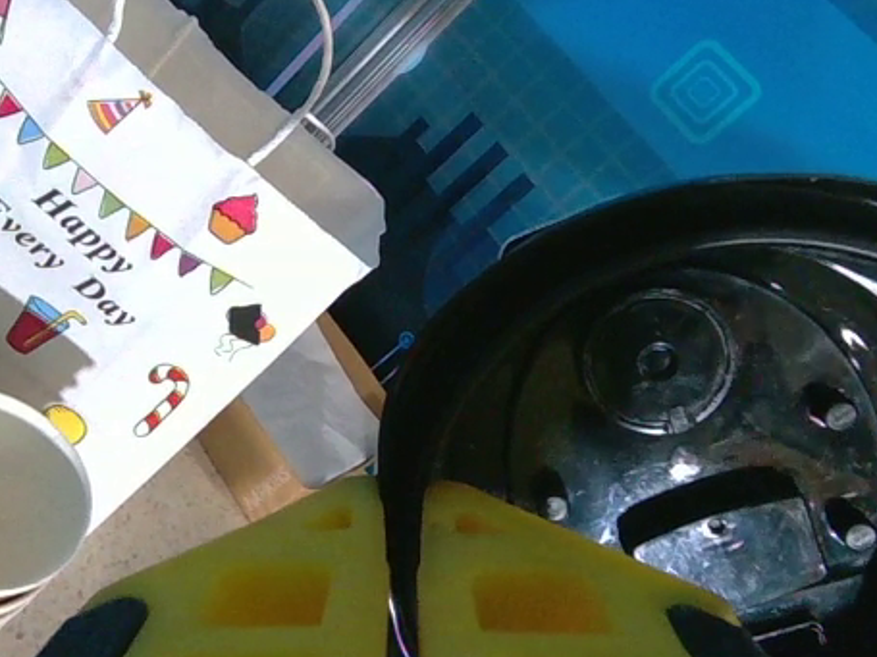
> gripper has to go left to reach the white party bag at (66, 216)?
yes
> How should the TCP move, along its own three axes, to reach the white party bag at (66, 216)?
15.3 cm left, 6.8 cm down and 23.8 cm forward
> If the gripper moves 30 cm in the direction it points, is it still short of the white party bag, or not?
no
